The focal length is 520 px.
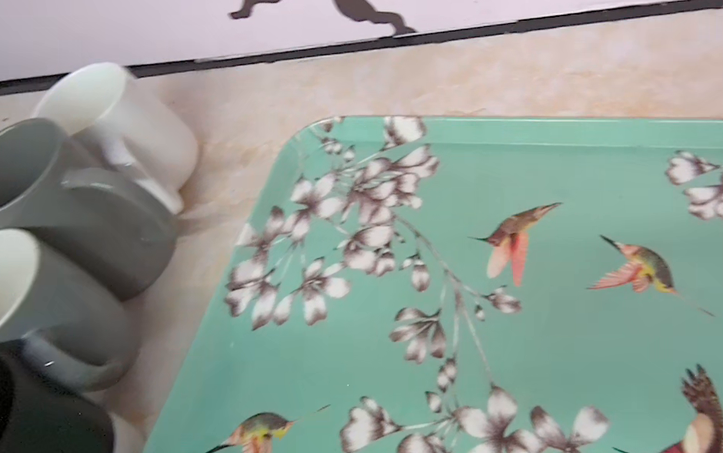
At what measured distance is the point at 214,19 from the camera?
61.9 cm

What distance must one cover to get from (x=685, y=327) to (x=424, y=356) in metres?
0.17

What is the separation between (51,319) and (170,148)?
0.573 ft

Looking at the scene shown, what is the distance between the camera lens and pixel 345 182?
1.484ft

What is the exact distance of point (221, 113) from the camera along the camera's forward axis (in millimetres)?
569

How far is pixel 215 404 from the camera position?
384mm

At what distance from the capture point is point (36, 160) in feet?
1.44

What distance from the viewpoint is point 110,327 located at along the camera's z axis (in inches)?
16.14

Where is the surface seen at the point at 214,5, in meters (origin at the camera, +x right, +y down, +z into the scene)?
(-0.143, -0.213, 0.607)

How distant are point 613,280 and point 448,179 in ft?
0.50

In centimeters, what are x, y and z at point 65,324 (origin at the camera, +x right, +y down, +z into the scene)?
(-18.0, 6.0, 37.7)

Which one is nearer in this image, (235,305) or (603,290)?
(603,290)

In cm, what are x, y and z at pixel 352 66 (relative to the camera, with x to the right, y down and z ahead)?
(-0.3, -14.6, 53.7)

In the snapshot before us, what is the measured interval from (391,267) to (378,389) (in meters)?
0.09

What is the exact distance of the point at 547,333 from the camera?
1.021ft

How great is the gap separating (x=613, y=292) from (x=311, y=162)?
0.28 m

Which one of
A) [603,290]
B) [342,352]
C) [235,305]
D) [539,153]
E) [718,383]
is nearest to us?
[718,383]

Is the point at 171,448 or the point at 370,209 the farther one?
the point at 370,209

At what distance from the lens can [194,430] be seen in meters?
0.38

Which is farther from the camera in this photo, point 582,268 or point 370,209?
point 370,209

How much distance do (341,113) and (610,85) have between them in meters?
0.24

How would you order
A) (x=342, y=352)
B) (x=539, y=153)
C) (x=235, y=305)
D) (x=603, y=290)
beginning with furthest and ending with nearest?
(x=235, y=305), (x=539, y=153), (x=342, y=352), (x=603, y=290)

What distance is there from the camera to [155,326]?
44.8 centimetres
